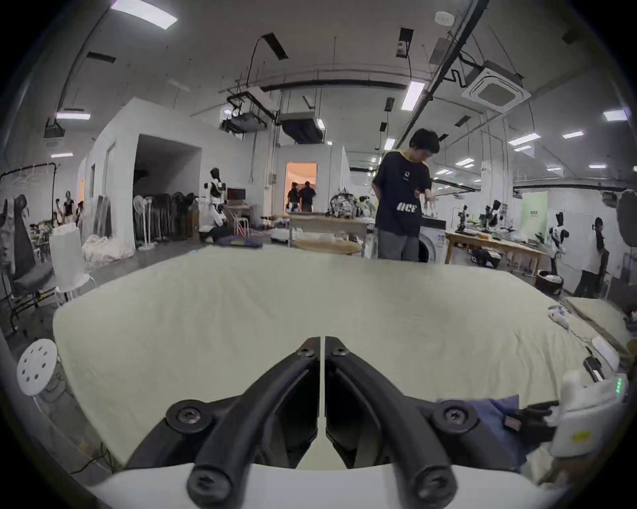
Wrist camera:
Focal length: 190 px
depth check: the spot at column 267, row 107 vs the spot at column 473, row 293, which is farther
the spot at column 267, row 107

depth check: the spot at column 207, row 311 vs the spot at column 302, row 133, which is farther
the spot at column 302, row 133

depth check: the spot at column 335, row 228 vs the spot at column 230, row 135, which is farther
the spot at column 230, row 135

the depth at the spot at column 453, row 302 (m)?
0.53m

